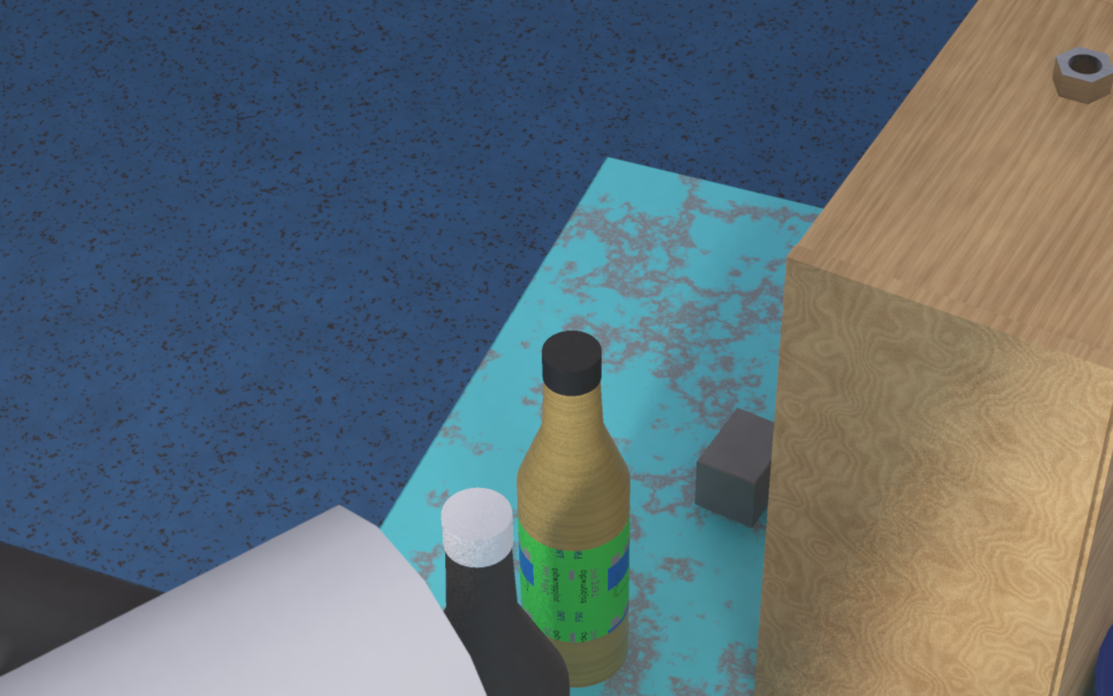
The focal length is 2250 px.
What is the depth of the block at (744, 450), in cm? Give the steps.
Physical size ≈ 6.3 cm
Edge pixels: (719, 513), (759, 417)
Size in the image = √((759 − 719)² + (513 − 417)²) = 104 px
Depth = focal length × physical size ÷ size in the image = 2250 × 6.3 ÷ 104 = 136.3 cm
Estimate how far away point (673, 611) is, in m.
1.296
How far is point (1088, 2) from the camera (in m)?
1.161
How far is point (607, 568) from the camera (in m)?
1.196
